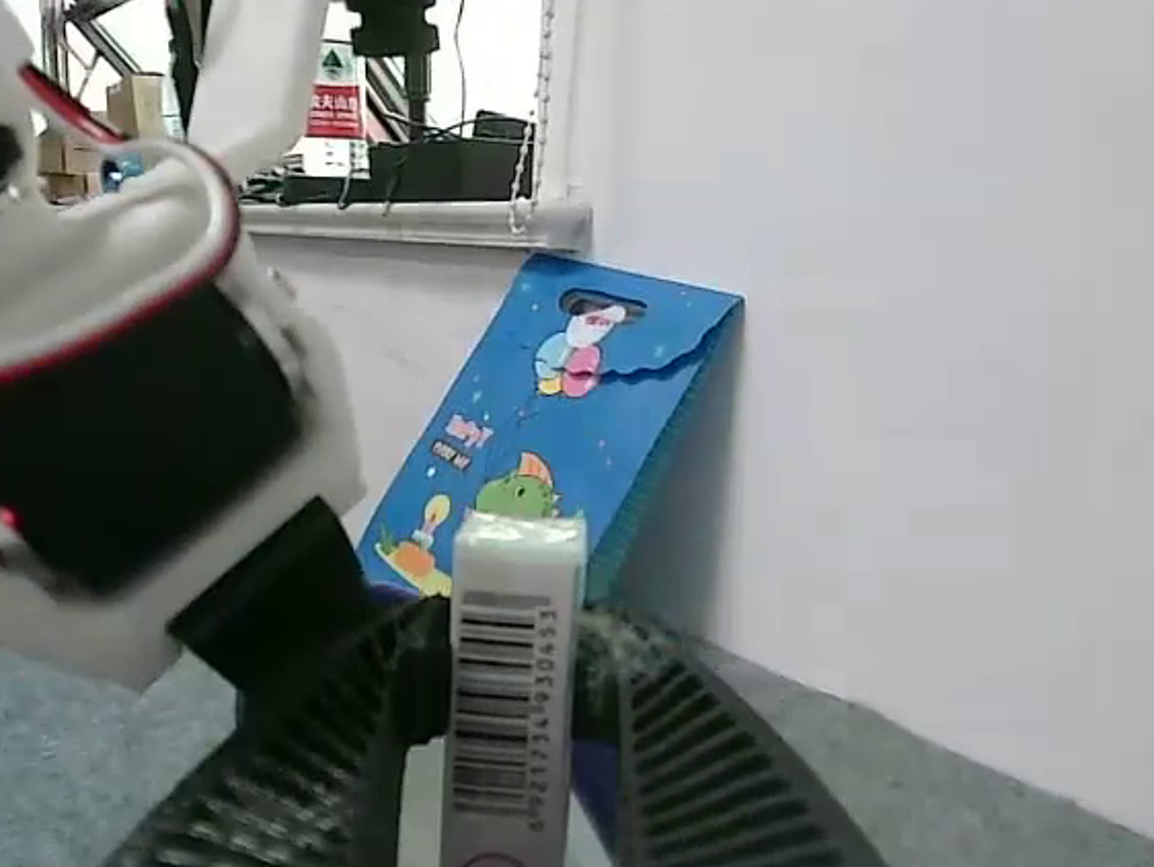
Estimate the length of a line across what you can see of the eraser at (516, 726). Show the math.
Actual span ≈ 1.5 cm
Edges: (450, 721), (569, 730)
Apparent span = √((569 − 450)² + (730 − 721)²) = 119 px
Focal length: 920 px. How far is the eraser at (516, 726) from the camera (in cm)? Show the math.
Distance from the camera = focal length × actual span ÷ apparent span = 920 × 1.5 ÷ 119 = 11.6 cm
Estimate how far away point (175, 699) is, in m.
0.49
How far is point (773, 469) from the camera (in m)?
0.54
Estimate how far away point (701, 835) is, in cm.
8.4
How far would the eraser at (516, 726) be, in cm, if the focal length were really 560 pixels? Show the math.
Distance from the camera = focal length × actual span ÷ apparent span = 560 × 1.5 ÷ 119 = 7.1 cm
